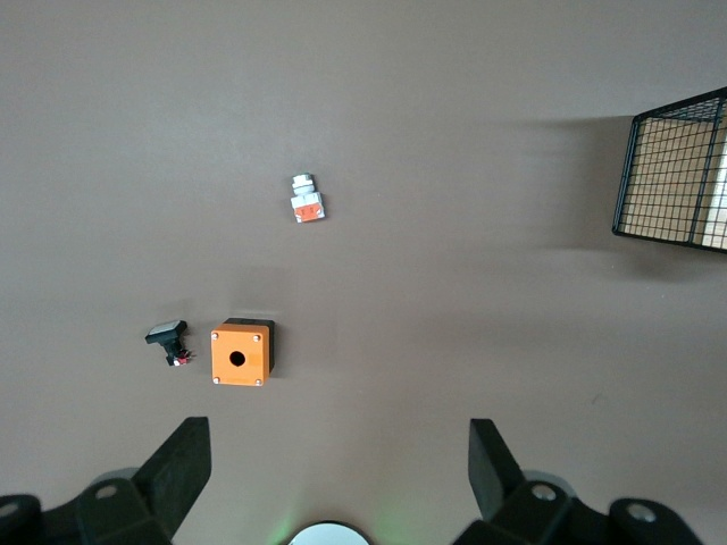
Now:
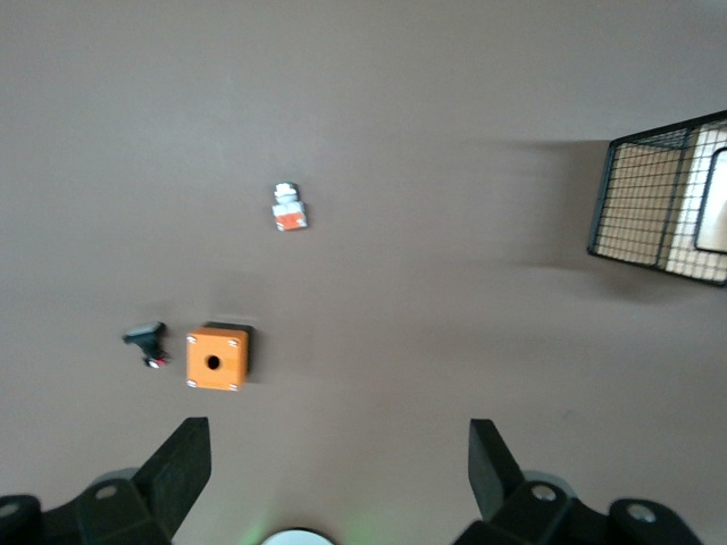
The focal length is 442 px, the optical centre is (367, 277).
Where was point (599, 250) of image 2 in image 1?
[625, 229]
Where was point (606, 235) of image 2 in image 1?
[632, 213]
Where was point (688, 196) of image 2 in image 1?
[724, 168]
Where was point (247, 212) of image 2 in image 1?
[264, 206]
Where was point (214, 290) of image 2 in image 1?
[234, 285]
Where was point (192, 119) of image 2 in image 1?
[205, 113]
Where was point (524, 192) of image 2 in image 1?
[546, 173]
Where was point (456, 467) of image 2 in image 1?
hidden
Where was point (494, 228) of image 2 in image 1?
[516, 211]
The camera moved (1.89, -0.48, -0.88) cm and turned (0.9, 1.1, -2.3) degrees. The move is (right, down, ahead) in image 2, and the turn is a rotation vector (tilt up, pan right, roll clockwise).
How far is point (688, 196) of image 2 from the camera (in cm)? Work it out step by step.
Same point in image 1: (724, 168)
Lens distortion: small
Without the rotation = (724, 168) rotated by (-0.9, -1.1, 2.3) degrees = (713, 191)
Disparity in x = 713 - 688 = 25 px
Pixels from centre = 713 - 367 = 346 px
Depth = (focal length * move right - pixels from centre * move ahead) / disparity = (442 * 1.89 - 346 * (-0.88)) / 25 = (835.38 - (-304.48)) / 25 = 1139.86 / 25 = 45.6 cm
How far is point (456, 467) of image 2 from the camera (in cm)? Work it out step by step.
Same point in image 1: hidden, so can't triangulate
Depth by eye ≈ 68.4 cm
